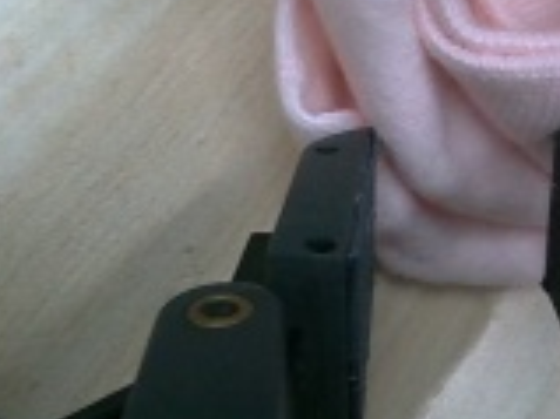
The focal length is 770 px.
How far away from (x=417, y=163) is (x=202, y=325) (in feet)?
0.128

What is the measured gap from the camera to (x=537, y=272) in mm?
113

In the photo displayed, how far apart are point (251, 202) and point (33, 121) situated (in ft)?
0.103

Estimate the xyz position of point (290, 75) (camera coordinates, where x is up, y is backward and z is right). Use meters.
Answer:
(0.018, -0.105, 0.002)

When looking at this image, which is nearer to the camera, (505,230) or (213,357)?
(213,357)

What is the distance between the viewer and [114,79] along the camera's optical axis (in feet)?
0.376

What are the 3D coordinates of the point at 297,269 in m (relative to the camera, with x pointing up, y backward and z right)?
(-0.005, -0.068, 0.002)

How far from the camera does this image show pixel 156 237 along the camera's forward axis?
110mm

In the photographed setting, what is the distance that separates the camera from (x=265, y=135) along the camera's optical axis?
116 mm

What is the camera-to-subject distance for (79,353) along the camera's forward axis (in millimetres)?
105

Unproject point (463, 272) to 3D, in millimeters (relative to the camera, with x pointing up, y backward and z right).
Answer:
(-9, -110, 27)

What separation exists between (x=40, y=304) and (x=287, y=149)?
0.130 ft

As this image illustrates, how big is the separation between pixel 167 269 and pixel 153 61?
3.1 centimetres

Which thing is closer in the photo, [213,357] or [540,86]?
[213,357]

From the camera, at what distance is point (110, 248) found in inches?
4.28

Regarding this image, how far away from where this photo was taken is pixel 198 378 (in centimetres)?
6.0

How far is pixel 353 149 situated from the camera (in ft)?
0.289

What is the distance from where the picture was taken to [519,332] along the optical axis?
11.6 cm
